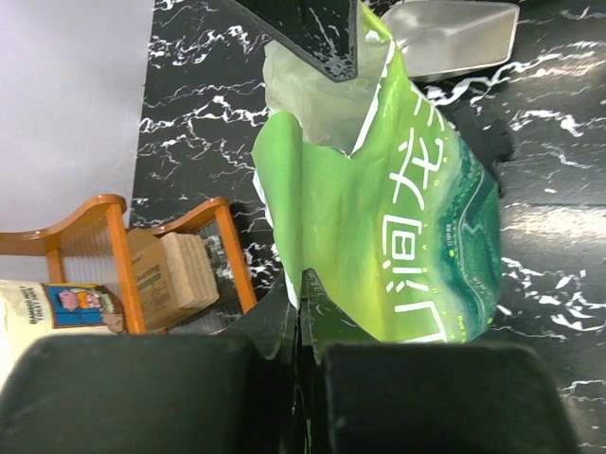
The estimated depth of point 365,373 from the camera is 3.2 cm.
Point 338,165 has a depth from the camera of 17.0 cm.
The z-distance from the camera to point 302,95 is 18.9 cm.
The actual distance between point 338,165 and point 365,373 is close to 14.4 cm.
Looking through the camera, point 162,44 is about 64.1 cm away.
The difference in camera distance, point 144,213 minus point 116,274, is 23.3 cm.
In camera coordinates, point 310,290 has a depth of 11.6 cm.
